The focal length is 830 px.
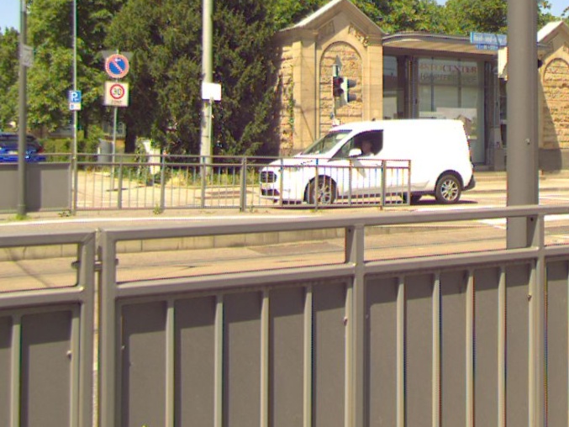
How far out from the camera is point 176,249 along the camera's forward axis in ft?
35.3

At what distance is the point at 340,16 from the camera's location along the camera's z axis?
2444 cm

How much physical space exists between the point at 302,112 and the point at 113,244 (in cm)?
1396

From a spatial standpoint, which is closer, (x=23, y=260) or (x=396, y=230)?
(x=23, y=260)

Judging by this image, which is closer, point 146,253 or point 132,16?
point 146,253

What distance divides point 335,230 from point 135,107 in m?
14.4

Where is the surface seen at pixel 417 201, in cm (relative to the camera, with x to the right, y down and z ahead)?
(264, -23, 1640)

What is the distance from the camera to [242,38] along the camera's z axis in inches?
944

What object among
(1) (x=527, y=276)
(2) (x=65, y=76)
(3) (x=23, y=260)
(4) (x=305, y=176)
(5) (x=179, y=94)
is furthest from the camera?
(2) (x=65, y=76)

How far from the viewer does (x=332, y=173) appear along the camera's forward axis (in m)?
15.2

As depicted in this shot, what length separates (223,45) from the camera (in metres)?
23.6

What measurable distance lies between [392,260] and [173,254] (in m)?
2.71

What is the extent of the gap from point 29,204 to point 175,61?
35.6 feet

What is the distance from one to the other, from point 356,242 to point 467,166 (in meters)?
7.83

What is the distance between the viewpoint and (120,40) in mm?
25605

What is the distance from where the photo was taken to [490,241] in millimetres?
11263

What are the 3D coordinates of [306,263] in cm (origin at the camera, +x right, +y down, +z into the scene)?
(25, 54, 951)

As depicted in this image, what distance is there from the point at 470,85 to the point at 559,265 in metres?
19.6

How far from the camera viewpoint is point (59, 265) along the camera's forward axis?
9.57 metres

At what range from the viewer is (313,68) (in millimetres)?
24129

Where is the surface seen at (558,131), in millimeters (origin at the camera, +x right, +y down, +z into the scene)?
(9840, -2811, 29009)

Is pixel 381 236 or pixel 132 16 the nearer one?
pixel 381 236

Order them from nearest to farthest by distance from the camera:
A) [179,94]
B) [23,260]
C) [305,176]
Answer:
[23,260] < [305,176] < [179,94]
